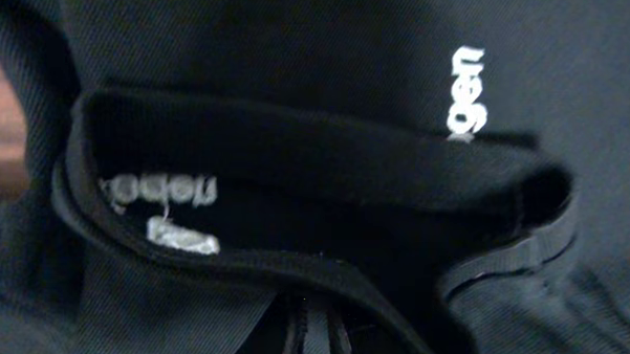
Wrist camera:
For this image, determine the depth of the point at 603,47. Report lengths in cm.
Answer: 10.6 centimeters
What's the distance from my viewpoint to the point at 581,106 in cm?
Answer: 10.8 centimeters
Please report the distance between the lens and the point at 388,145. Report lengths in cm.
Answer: 9.8 centimeters
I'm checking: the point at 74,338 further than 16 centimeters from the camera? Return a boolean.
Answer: false
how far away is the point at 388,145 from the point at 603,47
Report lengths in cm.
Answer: 7.7 centimeters
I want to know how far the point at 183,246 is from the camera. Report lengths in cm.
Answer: 9.4 centimeters
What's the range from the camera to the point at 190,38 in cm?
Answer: 9.1 centimeters
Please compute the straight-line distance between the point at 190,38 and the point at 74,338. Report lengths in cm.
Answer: 8.4 centimeters
